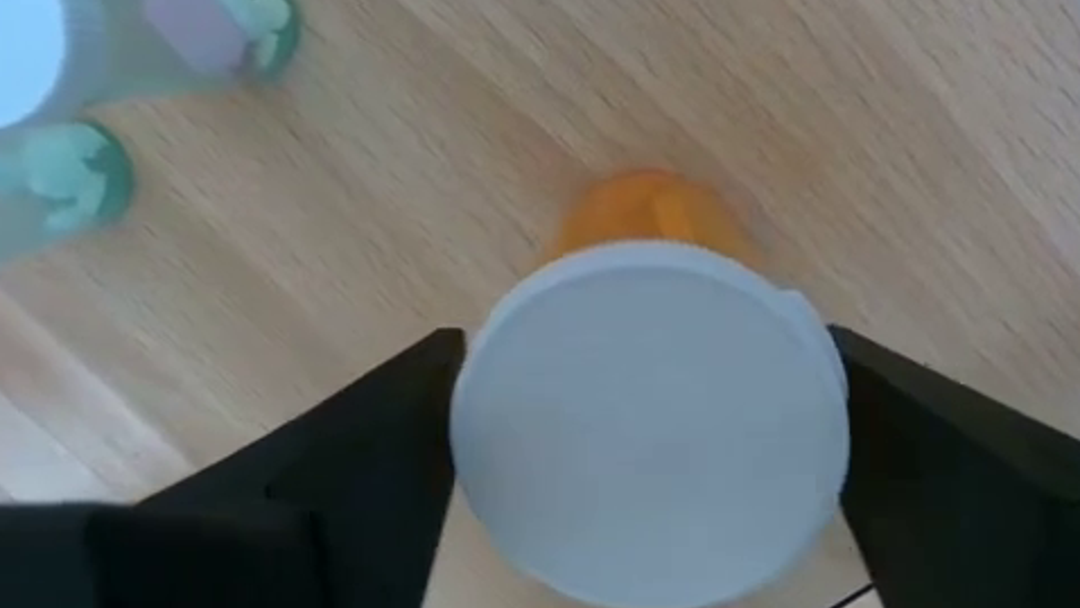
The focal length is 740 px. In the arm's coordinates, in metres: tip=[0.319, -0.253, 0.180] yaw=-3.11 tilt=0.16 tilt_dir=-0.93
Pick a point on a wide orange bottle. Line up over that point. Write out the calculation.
Wide orange bottle: at (651, 423)
Spot straight below the gripper: (643, 357)
Gap right in the picture: about 0.001 m
Gap up in the picture: about 0.003 m
Picture right, in the arm's axes = (cos(yaw), sin(yaw)) = (cos(-3.11), sin(-3.11)) = (-1.000, -0.032)
Picture up, in the arm's axes = (-sin(yaw), cos(yaw)) = (0.032, -1.000)
Move = gap right * picture right + gap up * picture up = 0.001 * (-1.000, -0.032) + 0.003 * (0.032, -1.000) = (-0.001, -0.003) m
Goal = tip + move = (0.319, -0.253) + (-0.001, -0.003) = (0.318, -0.256) m
Distance to move = sqrt((-0.001)^2 + (-0.003)^2) = 0.003 m
Lined up already (within 0.02 m)? 0.003 < 0.02, so yes
